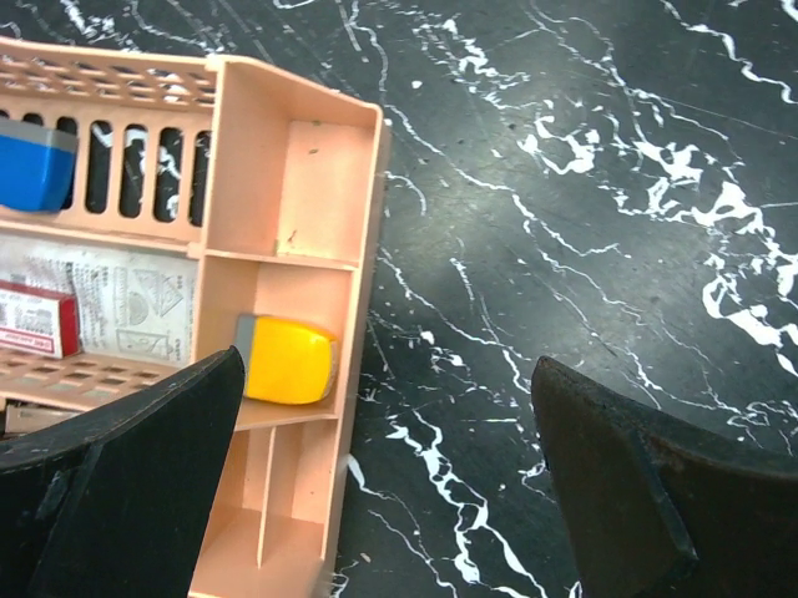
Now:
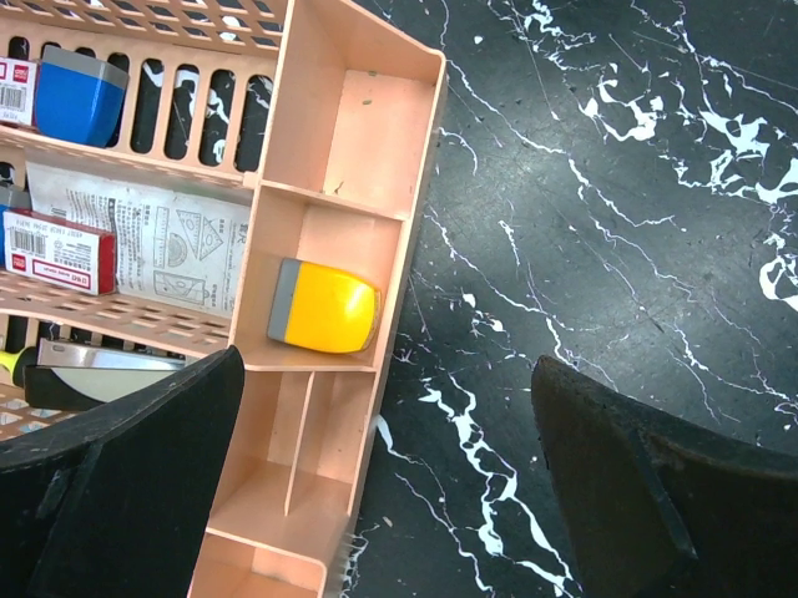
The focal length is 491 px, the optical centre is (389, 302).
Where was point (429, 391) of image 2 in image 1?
[396, 428]
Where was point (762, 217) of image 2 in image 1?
[701, 239]
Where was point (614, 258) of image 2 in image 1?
[563, 288]
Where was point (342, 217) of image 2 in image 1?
[294, 270]
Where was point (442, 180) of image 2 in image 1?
[392, 222]
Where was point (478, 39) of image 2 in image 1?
[416, 83]
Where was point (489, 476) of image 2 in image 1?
[460, 506]
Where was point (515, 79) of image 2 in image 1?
[455, 120]
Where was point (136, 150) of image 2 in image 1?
[91, 210]
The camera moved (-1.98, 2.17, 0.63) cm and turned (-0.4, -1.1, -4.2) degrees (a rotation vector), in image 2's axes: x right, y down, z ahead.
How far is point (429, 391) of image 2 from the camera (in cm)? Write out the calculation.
In image 1: (396, 428)
Lens distortion: small
With the camera's turn undone = (396, 428) rotated by (0.4, 1.1, 4.2) degrees = (396, 425)
Disparity in y = 425 - 391 = 34 px
Pixels from centre = 425 - 302 = 123 px
Depth = (focal length × move down - pixels from centre × move ahead) / disparity = (491 × 2.17 - 123 × 0.63) / 34 = (1065.47 - 77.49) / 34 = 987.98 / 34 = 29.1 cm
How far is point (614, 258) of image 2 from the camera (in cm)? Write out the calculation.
In image 1: (563, 288)
Lens distortion: small
With the camera's turn undone = (563, 288) rotated by (0.4, 1.1, 4.2) degrees = (574, 298)
Disparity in x = 574 - 614 = -40 px
Pixels from centre = 574 - 389 = 185 px
Depth = (focal length × move right - pixels from centre × move ahead) / disparity = (491 × (-1.98) - 185 × 0.63) / (-40) = (-972.18 - 116.55) / (-40) = -1088.73 / (-40) = 27.2 cm
